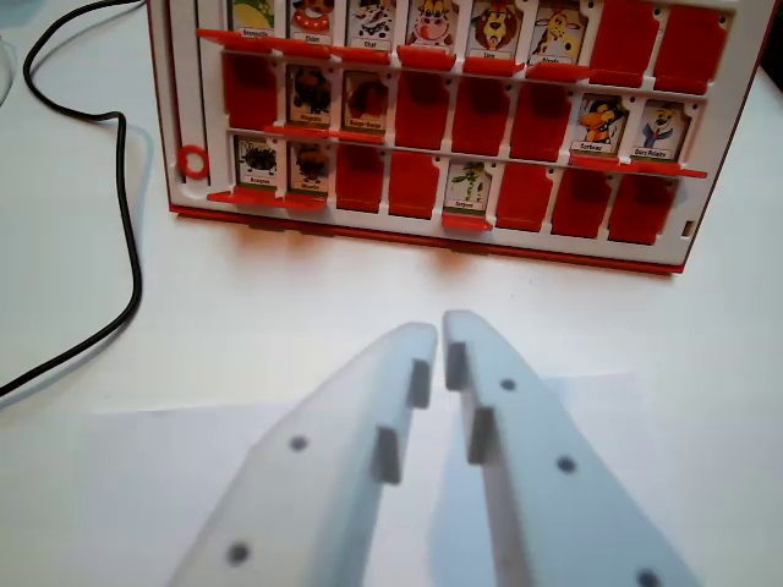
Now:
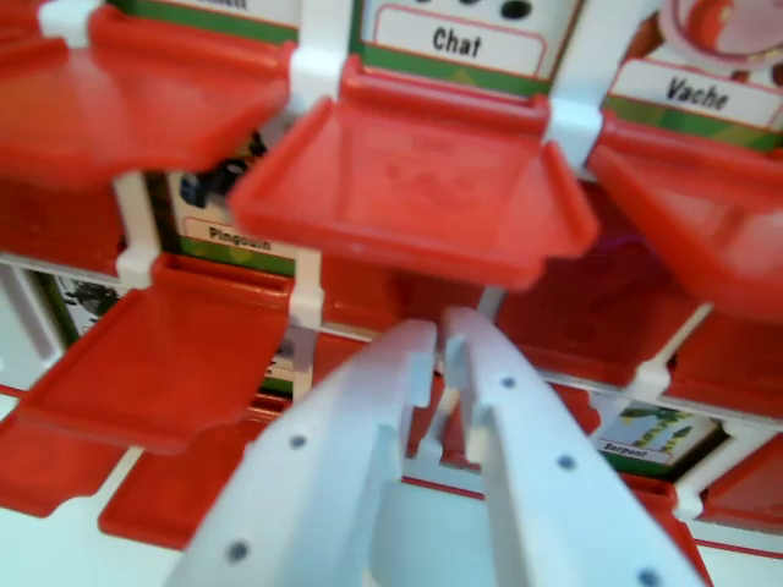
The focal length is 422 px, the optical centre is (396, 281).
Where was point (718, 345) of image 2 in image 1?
[461, 125]
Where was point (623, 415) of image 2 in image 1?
[456, 182]
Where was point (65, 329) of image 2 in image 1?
[237, 175]
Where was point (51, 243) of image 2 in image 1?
[252, 119]
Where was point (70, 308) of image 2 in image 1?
[241, 164]
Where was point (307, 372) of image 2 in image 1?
[334, 174]
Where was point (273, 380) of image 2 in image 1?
[319, 191]
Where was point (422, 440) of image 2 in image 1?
[381, 204]
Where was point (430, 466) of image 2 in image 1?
[385, 218]
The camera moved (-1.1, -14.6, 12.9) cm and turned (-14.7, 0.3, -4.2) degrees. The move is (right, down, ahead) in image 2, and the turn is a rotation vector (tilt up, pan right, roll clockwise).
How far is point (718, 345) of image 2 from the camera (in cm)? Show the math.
In image 1: (461, 125)
Lens distortion: small
Corrected for the turn = (461, 125) rotated by (14.7, -0.3, 4.2) degrees = (485, -8)
Shift in y = -8 - 345 = -353 px
Pixels from centre = -8 - 281 = -289 px
Depth = (focal length · move down - pixels from centre · move ahead) / shift = (422 · (-14.6) - (-289) · 12.9) / (-353) = (-6161.2 - (-3728.1)) / (-353) = -2433.1 / (-353) = 6.9 cm
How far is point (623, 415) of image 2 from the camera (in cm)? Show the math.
In image 1: (456, 182)
Lens distortion: small
Corrected for the turn = (456, 182) rotated by (14.7, -0.3, 4.2) degrees = (472, 63)
Shift in y = 63 - 415 = -352 px
Pixels from centre = 63 - 281 = -218 px
Depth = (focal length · move down - pixels from centre · move ahead) / shift = (422 · (-14.6) - (-218) · 12.9) / (-352) = (-6161.2 - (-2812.2)) / (-352) = -3349 / (-352) = 9.5 cm
